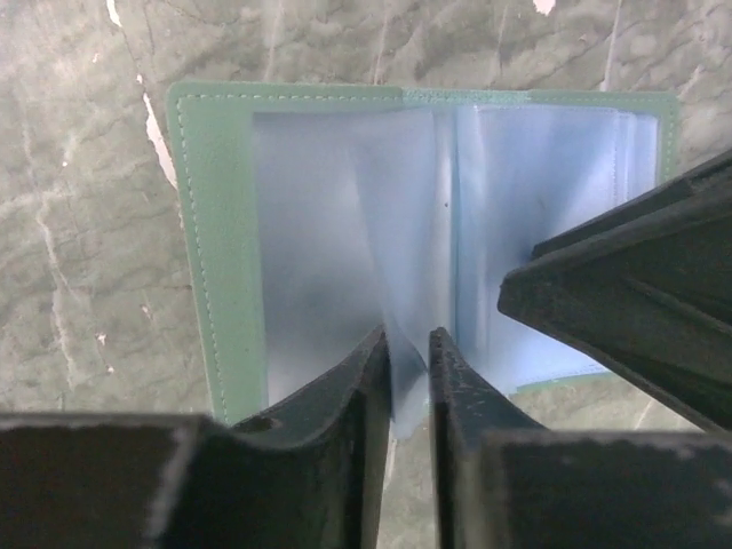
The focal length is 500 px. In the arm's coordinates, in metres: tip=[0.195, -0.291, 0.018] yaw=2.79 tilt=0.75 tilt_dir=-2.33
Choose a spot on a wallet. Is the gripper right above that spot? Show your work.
Wallet: at (373, 195)
Going straight down, the gripper lands at: (401, 326)
Gap right in the picture ~ -0.008 m
Gap up in the picture ~ 0.042 m
Picture right, in the arm's axes = (cos(yaw), sin(yaw)) = (cos(2.79), sin(2.79)) = (-0.939, 0.344)
Picture up, in the arm's axes = (-sin(yaw), cos(yaw)) = (-0.344, -0.939)
Move = gap right * picture right + gap up * picture up = -0.008 * (-0.939, 0.344) + 0.042 * (-0.344, -0.939) = (-0.007, -0.042) m
Goal = tip + move = (0.195, -0.291) + (-0.007, -0.042) = (0.188, -0.333) m
Distance to move = sqrt((-0.007)**2 + (-0.042)**2) = 0.043 m
Lined up (within 0.02 m)? 0.043 >= 0.02, so no
